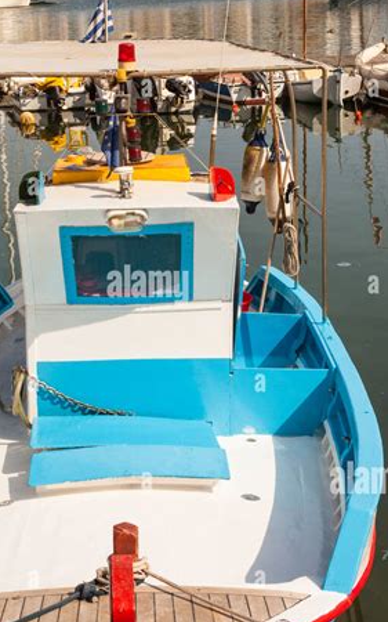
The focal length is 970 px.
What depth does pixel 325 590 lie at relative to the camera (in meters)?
6.43

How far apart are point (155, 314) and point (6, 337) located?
11.7 ft

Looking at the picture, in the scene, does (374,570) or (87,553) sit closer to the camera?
(87,553)

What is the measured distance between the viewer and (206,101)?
39.0 meters

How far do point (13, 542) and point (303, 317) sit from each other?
14.8 ft

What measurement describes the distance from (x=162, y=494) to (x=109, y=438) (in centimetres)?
70

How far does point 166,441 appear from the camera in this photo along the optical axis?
8.21 metres

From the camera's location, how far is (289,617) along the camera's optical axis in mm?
6146

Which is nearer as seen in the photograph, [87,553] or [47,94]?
[87,553]

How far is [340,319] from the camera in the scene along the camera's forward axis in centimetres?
1518

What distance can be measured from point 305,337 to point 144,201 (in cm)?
314

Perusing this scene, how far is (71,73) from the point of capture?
866 centimetres

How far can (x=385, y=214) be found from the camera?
2148 centimetres

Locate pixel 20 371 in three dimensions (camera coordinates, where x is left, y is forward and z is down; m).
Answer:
(1.53, 8.46, 0.53)

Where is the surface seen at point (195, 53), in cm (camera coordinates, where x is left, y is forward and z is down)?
(-1, 1025, -272)

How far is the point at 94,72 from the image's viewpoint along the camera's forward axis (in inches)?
346

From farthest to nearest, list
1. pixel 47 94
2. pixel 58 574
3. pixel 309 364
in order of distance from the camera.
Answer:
pixel 47 94, pixel 309 364, pixel 58 574

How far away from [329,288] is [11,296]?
20.5 feet

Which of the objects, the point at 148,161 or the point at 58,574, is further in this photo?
the point at 148,161

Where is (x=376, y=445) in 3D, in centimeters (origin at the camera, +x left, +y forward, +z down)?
(-145, 780, 108)

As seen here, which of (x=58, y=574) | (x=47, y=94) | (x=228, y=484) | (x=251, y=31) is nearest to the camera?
(x=58, y=574)

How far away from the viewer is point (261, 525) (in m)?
7.63

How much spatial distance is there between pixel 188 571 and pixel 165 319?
231cm
